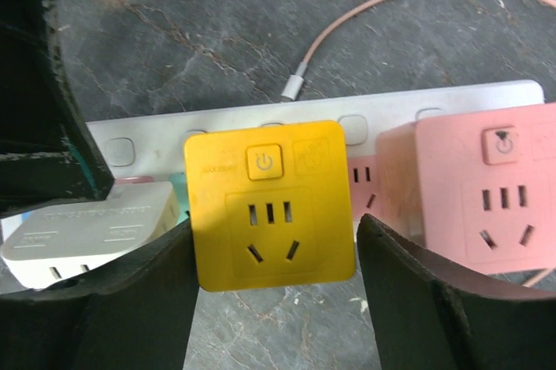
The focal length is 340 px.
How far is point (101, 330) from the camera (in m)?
0.06
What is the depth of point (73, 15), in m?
0.21
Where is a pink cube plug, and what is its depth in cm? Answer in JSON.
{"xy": [496, 190], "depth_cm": 12.0}
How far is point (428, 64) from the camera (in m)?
0.21
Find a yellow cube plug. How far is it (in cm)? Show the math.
Location: (268, 201)
Edges: (262, 127), (278, 286)
Size in pixels = sqrt((278 - 262)^2 + (286 - 127)^2) = 160 px
True size ≈ 5.8 cm
Depth = focal length * true size / size in pixels = 340 * 5.8 / 160 = 12.3 cm
